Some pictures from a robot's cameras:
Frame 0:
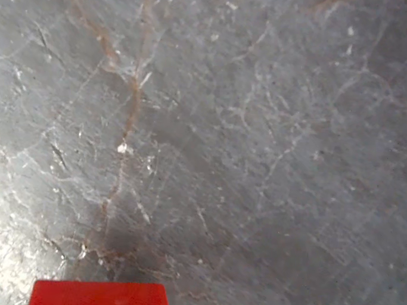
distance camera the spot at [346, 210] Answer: Approx. 13.3cm
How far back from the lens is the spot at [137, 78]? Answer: Approx. 11.3cm
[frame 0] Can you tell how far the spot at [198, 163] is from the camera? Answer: Approx. 12.1cm
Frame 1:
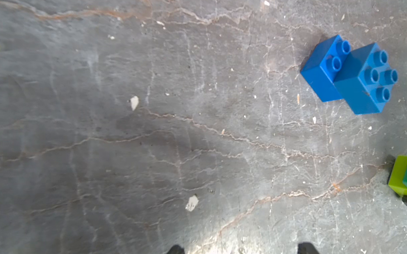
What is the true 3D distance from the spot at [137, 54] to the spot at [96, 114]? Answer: Approx. 3.5cm
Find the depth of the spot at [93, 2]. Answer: Approx. 11.8cm
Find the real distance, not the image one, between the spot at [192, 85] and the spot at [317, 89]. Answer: Approx. 9.6cm
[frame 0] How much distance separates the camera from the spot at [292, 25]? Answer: Approx. 11.9cm
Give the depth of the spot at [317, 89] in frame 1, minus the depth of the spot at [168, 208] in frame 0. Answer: 3.7cm
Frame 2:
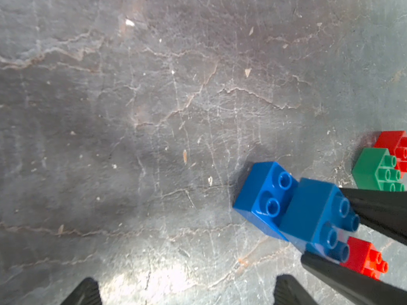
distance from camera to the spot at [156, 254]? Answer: Approx. 12.8cm
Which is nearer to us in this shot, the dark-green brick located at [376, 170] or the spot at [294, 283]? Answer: The spot at [294, 283]
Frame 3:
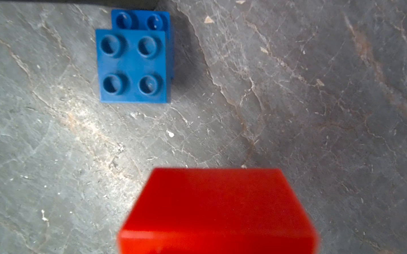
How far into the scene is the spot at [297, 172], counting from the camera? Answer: Approx. 14.3cm
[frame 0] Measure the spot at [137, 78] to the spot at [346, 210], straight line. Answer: Approx. 7.1cm
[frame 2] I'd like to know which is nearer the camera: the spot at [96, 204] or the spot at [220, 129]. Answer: The spot at [96, 204]
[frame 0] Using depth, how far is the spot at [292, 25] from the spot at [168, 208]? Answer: Approx. 5.8cm
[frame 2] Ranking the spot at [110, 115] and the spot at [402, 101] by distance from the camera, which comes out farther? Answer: The spot at [402, 101]
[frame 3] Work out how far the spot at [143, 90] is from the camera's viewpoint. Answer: Approx. 9.9cm
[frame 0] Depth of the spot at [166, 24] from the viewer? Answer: Approx. 11.2cm
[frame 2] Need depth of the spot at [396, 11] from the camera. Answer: Approx. 29.4cm
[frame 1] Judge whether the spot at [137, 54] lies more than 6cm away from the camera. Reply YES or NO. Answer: YES
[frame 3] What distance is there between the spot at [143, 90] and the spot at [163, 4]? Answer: Approx. 6.4cm
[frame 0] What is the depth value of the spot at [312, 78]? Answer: Approx. 12.3cm
